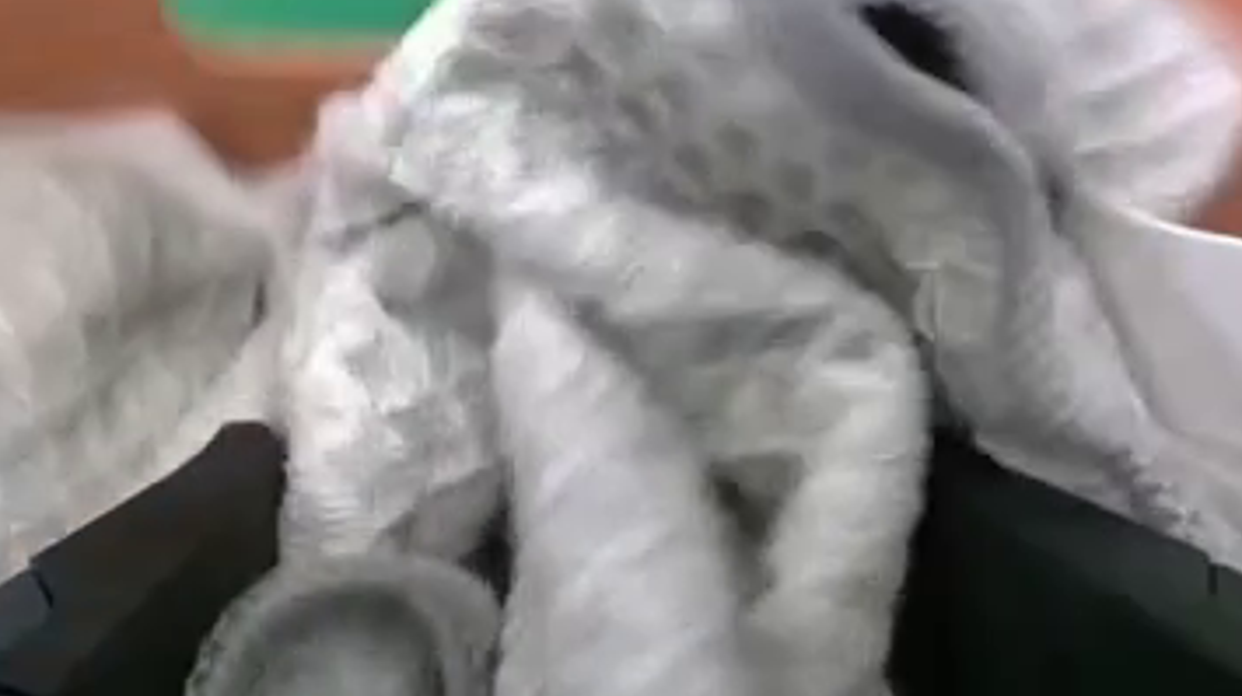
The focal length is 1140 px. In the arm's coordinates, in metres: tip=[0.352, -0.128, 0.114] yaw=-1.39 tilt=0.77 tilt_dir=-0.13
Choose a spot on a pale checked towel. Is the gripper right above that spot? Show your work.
Pale checked towel: pixel (634, 309)
Where the gripper would land: (573, 481)
Offset right in the picture ≈ -0.006 m, ignoring height (the point only appears right of the landing spot because of the viewpoint)
Offset up in the picture ≈ 0.007 m
Picture right, in the arm's axes = (cos(yaw), sin(yaw)) = (cos(-1.39), sin(-1.39)) = (0.180, -0.984)
Picture up, in the arm's axes = (-sin(yaw), cos(yaw)) = (0.984, 0.180)
Move = offset right · picture right + offset up · picture up = -0.006 · (0.180, -0.984) + 0.007 · (0.984, 0.180) = (0.006, 0.007) m
Target = tip + move = (0.352, -0.128) + (0.006, 0.007) = (0.358, -0.121) m
Length of the move = √(0.006² + 0.007²) = 0.009 m
Lined up (within 0.02 m)? 0.009 < 0.02, so yes
